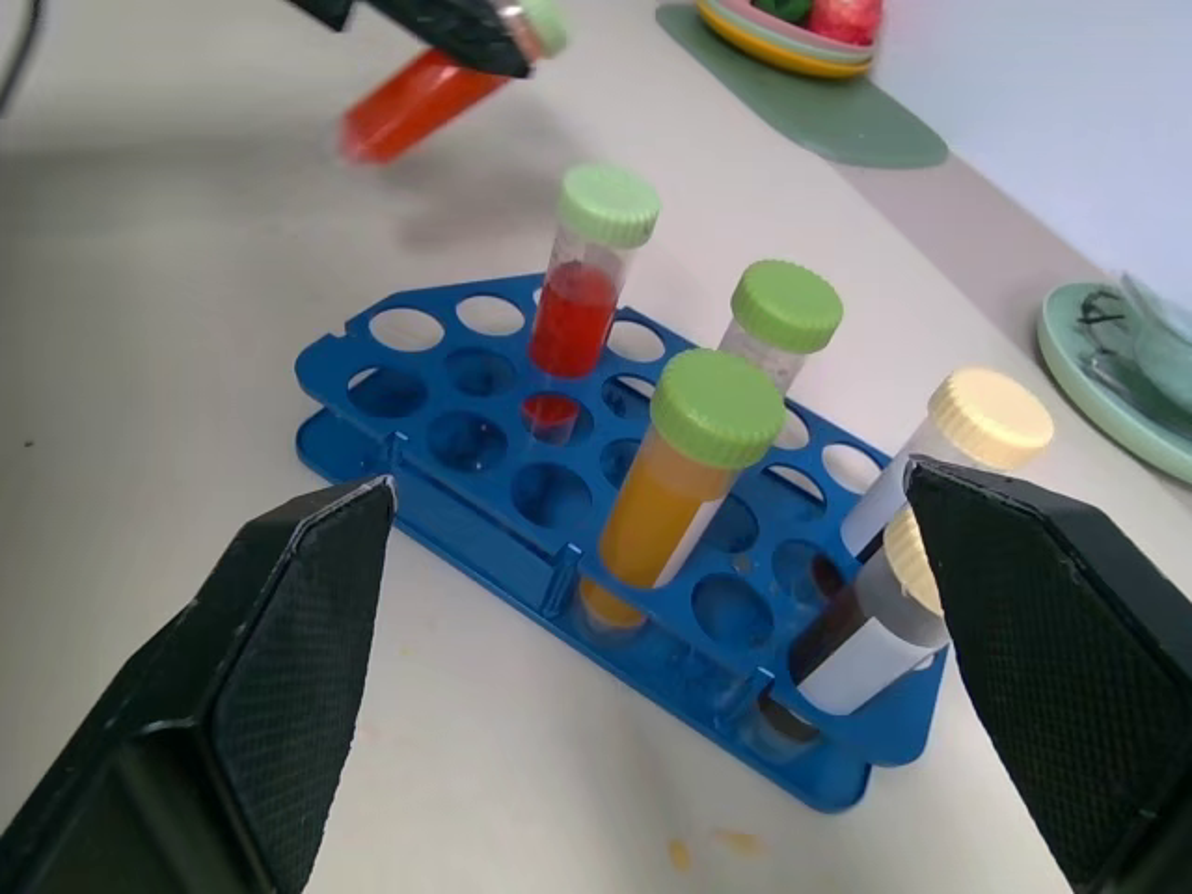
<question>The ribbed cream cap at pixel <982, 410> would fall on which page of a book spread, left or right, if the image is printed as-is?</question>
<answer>right</answer>
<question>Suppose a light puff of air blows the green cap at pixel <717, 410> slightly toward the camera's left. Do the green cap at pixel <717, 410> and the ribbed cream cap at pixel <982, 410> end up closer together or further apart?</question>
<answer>further apart</answer>
